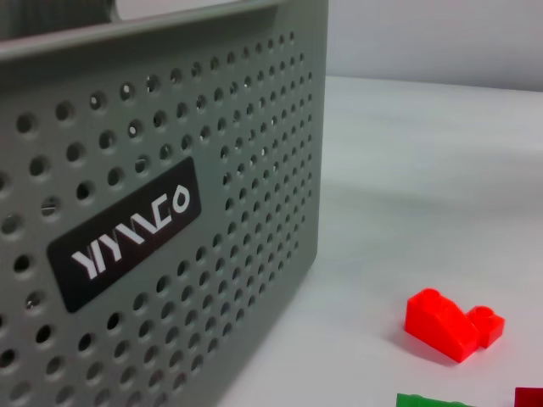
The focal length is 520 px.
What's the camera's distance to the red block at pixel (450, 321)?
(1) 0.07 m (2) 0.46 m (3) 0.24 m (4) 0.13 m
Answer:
3
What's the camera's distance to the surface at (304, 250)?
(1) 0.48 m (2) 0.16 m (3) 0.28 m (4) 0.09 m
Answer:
3
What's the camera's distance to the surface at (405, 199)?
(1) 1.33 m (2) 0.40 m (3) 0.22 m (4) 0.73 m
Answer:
2
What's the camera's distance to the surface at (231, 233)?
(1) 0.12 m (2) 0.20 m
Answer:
2
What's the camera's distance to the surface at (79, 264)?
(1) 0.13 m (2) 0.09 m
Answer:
1
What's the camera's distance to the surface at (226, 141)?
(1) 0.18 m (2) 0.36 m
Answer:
1
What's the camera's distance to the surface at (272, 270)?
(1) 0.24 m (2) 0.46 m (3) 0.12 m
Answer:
1
